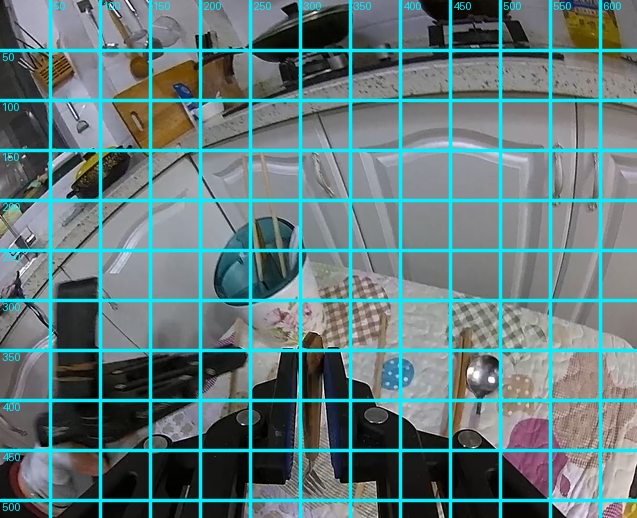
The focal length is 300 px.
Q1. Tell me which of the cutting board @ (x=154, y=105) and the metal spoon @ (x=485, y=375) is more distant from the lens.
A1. cutting board

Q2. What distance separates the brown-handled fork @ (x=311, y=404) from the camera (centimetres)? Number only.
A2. 11.0

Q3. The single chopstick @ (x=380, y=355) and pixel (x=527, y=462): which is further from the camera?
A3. single chopstick @ (x=380, y=355)

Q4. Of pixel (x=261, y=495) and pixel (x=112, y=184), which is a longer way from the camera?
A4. pixel (x=112, y=184)

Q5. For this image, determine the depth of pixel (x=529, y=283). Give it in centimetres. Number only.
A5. 51.0

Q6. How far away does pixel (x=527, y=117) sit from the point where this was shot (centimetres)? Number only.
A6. 32.3

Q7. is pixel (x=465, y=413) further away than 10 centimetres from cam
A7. yes

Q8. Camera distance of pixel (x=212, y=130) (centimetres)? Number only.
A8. 63.1

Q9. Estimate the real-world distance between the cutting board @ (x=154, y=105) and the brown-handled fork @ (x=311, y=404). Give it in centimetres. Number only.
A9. 115.8

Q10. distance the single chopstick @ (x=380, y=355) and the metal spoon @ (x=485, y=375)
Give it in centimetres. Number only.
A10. 12.5

